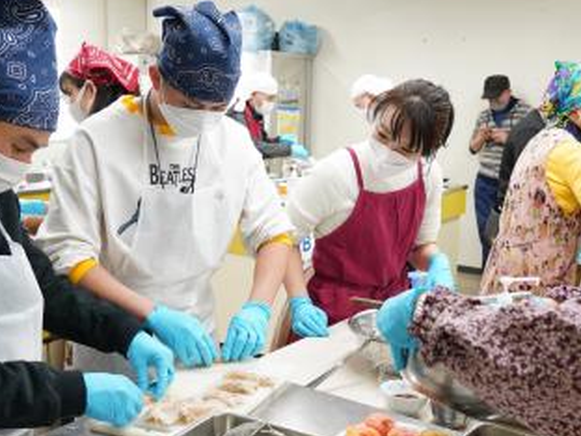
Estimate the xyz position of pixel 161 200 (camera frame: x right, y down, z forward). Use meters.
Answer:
(-0.36, -0.05, 1.98)

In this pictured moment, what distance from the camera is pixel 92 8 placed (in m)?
8.05

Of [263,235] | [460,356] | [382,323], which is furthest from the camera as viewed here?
[263,235]

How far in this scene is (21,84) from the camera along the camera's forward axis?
4.26ft

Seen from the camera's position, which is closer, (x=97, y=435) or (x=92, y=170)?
(x=97, y=435)

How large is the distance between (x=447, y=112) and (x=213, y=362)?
110cm

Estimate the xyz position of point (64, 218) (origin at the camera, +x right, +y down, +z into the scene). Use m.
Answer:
(-0.60, 0.00, 1.89)

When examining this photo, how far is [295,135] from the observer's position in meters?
7.28

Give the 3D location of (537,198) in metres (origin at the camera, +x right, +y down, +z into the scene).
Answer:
(0.91, -0.07, 2.56)

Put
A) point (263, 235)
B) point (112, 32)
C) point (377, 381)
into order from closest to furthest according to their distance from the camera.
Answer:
point (377, 381)
point (263, 235)
point (112, 32)

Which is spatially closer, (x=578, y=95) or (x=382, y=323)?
(x=382, y=323)

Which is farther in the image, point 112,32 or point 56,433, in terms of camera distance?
point 112,32

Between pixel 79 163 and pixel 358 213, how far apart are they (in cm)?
94

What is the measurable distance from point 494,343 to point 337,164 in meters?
1.46

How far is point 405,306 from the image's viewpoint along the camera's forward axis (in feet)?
4.47

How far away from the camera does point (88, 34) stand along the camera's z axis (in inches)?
317

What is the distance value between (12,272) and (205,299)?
32.1 inches

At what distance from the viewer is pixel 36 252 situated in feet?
5.49

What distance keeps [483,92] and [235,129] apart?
4.30 m

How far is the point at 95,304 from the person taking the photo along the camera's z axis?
1.71 meters

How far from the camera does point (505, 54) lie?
600 centimetres

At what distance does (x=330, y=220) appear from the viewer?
243cm

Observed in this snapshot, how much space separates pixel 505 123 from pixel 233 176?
4280mm
